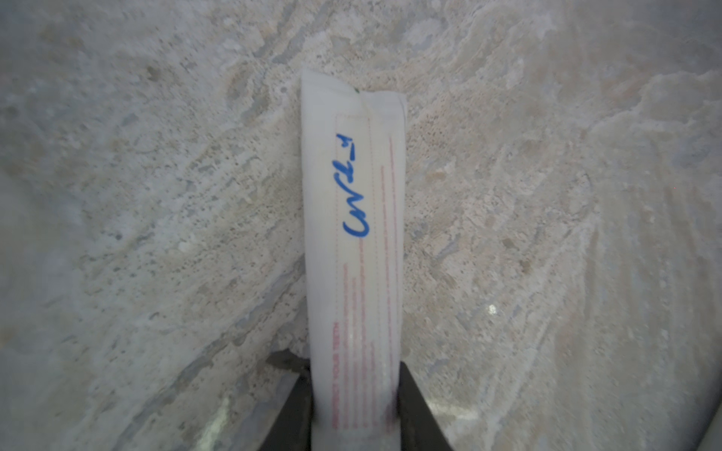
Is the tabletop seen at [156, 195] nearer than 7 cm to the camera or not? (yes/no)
no

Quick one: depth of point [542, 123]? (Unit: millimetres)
138 mm

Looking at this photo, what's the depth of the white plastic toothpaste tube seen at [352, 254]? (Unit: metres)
0.086 m

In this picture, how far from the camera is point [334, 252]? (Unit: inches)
3.4 in

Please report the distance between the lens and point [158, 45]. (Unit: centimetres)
10.2 cm

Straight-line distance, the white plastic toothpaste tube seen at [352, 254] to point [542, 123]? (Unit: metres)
0.131 m

